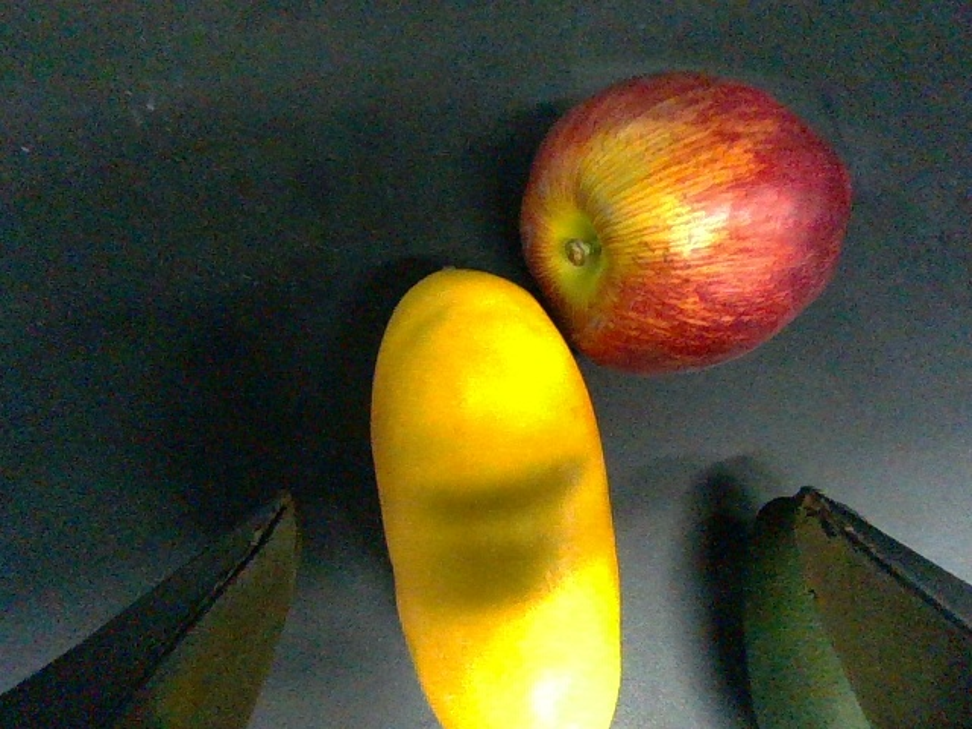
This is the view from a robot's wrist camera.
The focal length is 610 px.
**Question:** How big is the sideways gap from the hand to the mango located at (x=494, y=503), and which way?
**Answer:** Close to 6 mm left.

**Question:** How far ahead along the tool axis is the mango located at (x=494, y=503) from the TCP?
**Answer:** 15 mm.

